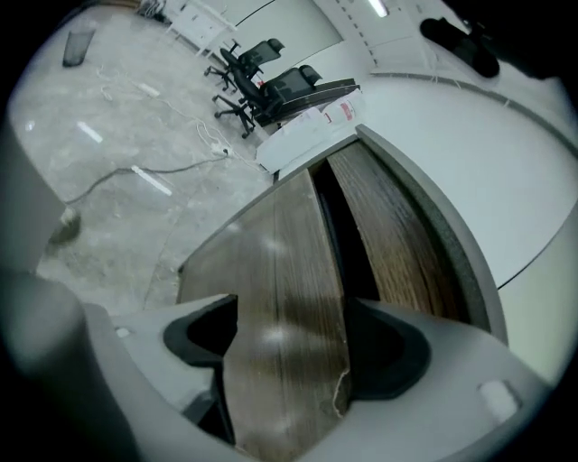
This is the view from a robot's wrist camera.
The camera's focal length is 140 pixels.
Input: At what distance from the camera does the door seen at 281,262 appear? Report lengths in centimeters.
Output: Roughly 12.3 cm.
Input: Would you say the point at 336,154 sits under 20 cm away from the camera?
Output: Yes.
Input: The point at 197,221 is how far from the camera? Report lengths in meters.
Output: Roughly 0.653 m.
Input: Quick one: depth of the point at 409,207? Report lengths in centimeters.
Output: Roughly 8.0 cm.
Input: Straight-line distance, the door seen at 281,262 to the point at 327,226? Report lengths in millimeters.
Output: Roughly 57 mm.
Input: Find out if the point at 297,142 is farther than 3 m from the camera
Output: No.
